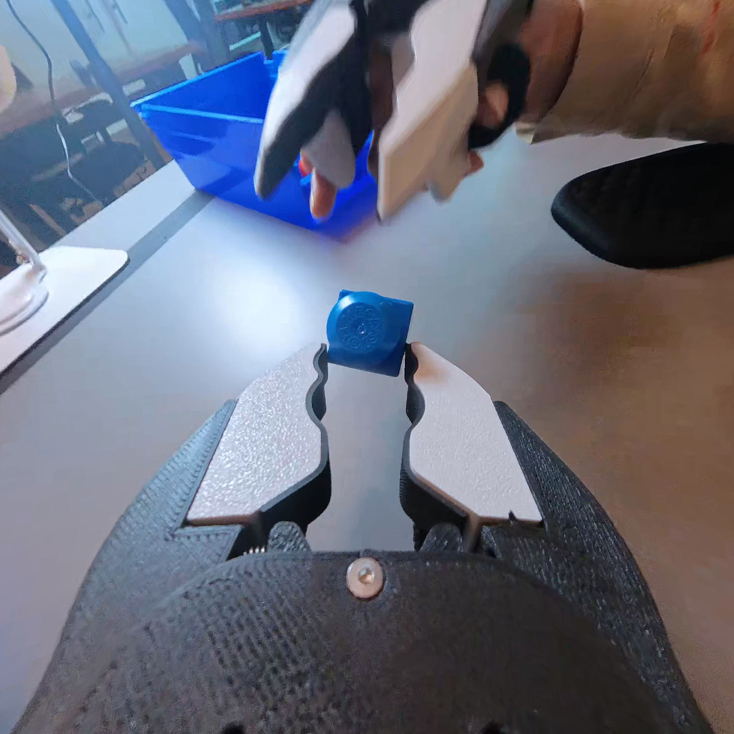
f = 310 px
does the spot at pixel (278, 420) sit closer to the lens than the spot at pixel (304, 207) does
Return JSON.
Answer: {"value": true}
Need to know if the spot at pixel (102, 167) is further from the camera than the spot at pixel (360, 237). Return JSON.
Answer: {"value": true}
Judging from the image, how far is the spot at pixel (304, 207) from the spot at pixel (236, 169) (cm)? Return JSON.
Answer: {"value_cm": 10.3}
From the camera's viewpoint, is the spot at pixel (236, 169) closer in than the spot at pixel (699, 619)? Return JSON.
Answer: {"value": false}
